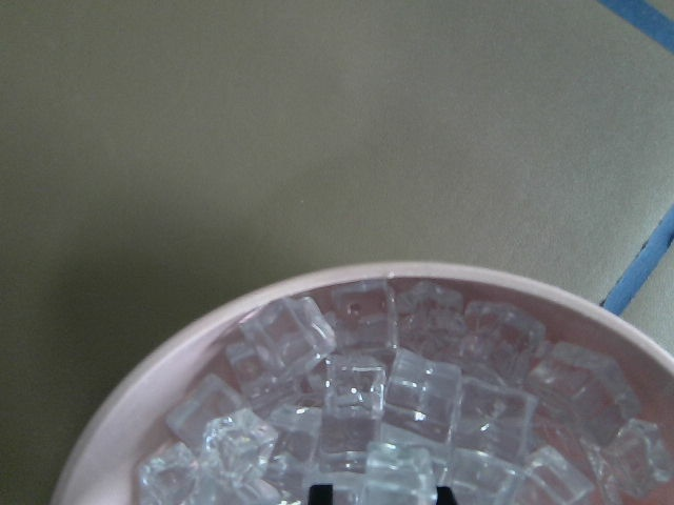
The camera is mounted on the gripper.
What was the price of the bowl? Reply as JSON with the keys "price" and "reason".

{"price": null, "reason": "The photo can't show what the bowl cost."}

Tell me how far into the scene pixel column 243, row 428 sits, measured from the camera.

16.9 centimetres

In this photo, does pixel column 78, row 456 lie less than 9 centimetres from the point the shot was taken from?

No

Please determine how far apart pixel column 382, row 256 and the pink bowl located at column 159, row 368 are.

11.9 centimetres

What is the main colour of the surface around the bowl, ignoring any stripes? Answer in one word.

Grey

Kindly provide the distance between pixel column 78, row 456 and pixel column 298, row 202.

12.8 centimetres

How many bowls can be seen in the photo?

There is one bowl in the photo.

